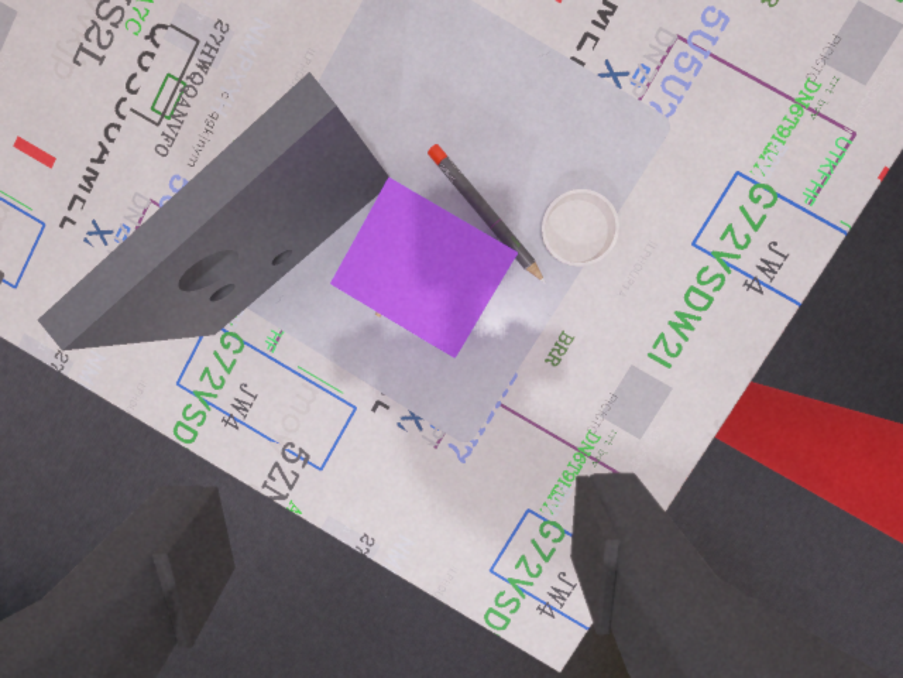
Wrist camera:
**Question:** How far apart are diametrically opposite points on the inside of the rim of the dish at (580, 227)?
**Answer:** 4.9 centimeters

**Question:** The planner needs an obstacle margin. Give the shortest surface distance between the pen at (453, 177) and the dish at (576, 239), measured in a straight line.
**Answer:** 1.1 centimeters

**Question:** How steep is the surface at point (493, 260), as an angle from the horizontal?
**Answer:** 0°

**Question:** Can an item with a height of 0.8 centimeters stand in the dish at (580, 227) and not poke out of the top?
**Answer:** yes

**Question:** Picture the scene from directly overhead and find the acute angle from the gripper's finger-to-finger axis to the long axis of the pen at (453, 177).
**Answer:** 51°

